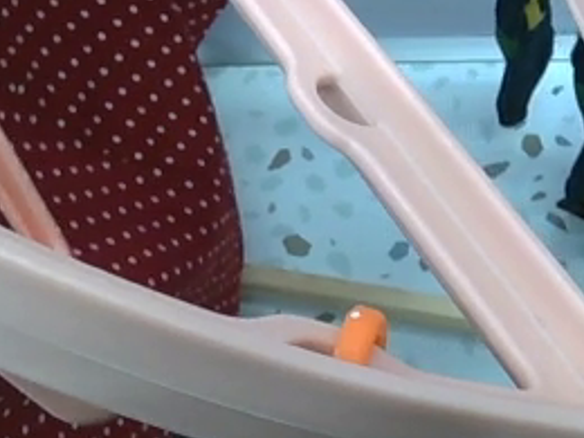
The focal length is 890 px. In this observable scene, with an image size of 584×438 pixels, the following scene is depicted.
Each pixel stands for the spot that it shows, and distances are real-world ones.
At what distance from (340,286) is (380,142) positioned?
0.45 m

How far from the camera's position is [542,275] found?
0.384 feet

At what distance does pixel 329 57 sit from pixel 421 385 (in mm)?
54

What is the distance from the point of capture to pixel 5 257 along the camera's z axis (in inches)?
3.06

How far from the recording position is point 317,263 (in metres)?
0.61

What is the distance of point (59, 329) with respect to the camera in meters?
0.08

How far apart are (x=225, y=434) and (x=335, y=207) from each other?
541mm

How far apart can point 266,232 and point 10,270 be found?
551mm

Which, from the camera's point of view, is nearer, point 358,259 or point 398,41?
point 358,259

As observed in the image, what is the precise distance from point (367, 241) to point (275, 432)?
0.52 m

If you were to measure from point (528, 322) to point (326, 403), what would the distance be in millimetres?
39

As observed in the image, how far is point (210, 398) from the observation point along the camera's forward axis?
0.09 metres

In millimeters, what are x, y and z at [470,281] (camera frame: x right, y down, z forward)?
(24, 9, 118)

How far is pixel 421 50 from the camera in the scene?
676 millimetres

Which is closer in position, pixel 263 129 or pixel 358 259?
pixel 358 259

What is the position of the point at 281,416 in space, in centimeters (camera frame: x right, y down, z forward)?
(-0.1, 2.0, 8.8)

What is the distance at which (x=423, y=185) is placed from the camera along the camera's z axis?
0.12m

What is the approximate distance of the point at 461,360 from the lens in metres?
0.56

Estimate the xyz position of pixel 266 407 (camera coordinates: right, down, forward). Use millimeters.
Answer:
(-3, 19, 87)

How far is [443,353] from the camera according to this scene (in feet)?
1.85
